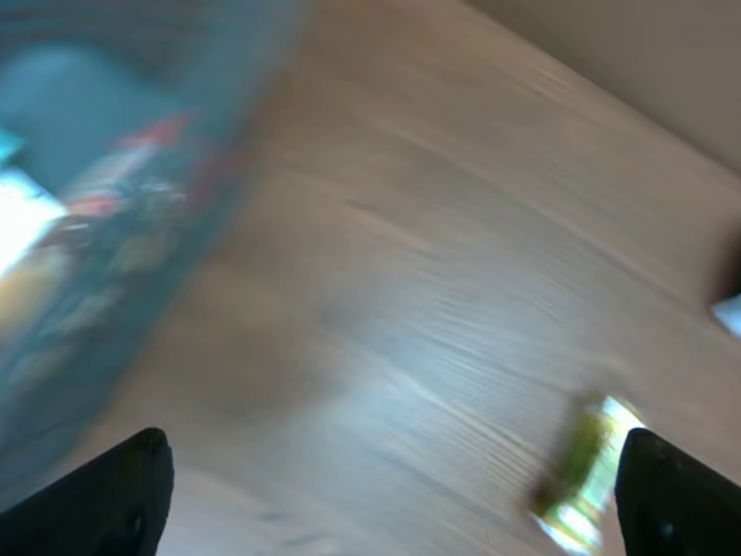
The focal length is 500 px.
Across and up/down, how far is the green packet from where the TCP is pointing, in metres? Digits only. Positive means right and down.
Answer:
(+0.15, +0.29)
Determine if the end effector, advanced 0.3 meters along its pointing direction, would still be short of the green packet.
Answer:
no
